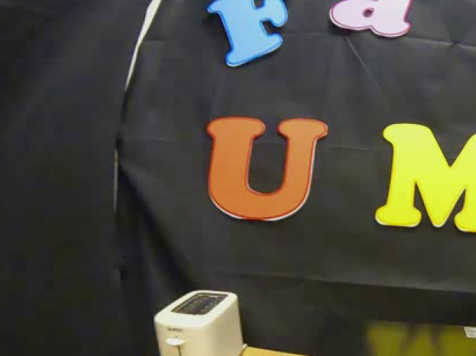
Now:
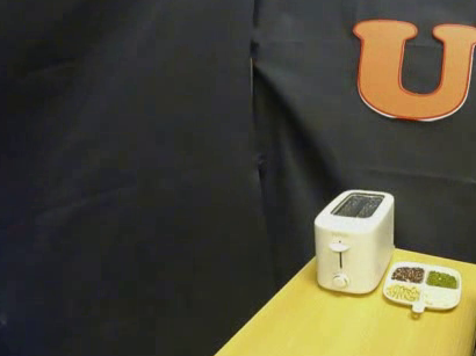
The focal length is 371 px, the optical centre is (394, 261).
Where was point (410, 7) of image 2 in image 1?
[261, 101]
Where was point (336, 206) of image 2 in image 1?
[179, 305]
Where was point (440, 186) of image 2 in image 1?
[287, 285]
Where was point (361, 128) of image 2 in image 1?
[212, 229]
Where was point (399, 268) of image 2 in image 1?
out of view
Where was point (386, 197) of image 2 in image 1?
[228, 296]
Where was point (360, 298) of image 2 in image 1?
out of view
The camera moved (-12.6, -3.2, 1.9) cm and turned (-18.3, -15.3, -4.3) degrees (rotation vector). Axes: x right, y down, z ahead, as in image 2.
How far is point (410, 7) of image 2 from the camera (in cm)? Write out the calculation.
Match in image 1: (261, 101)
Lens distortion: too large to triangulate
Depth ≈ 66.9 cm
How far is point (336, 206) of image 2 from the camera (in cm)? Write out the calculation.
Match in image 1: (179, 305)
Lens distortion: too large to triangulate
Depth ≈ 68.0 cm
